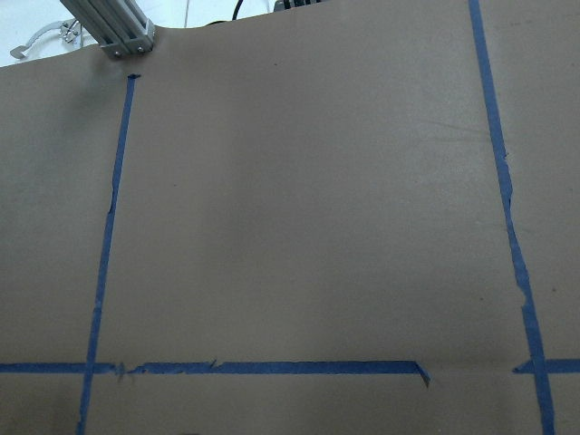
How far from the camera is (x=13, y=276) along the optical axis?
465 millimetres

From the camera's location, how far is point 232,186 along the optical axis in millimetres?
435

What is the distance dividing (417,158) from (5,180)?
1.599 ft

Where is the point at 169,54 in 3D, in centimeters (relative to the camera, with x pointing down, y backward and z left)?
(-19.9, -51.8, 15.1)

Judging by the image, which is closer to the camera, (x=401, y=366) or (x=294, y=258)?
(x=401, y=366)

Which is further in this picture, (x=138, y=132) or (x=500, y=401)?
(x=138, y=132)

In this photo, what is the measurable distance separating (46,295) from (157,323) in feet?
0.456

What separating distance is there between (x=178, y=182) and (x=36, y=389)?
248 millimetres

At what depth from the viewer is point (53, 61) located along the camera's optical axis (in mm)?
568

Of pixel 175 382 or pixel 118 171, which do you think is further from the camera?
pixel 118 171

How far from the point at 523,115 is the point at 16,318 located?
548mm

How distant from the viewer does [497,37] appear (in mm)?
417

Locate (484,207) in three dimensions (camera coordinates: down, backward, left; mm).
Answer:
(-7, -366, -169)

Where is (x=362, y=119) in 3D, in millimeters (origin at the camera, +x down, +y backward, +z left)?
(-98, -424, -73)

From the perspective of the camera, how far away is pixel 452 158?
38.8 centimetres

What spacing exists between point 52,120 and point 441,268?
494 millimetres

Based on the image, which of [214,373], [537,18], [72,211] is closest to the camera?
[214,373]

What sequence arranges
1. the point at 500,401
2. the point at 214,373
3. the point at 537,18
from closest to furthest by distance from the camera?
the point at 500,401 < the point at 214,373 < the point at 537,18

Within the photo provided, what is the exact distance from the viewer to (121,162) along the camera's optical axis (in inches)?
18.94

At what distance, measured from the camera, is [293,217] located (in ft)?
1.336

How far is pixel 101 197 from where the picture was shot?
0.472 m

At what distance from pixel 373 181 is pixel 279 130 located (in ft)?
0.382

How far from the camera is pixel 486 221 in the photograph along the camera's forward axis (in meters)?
0.362
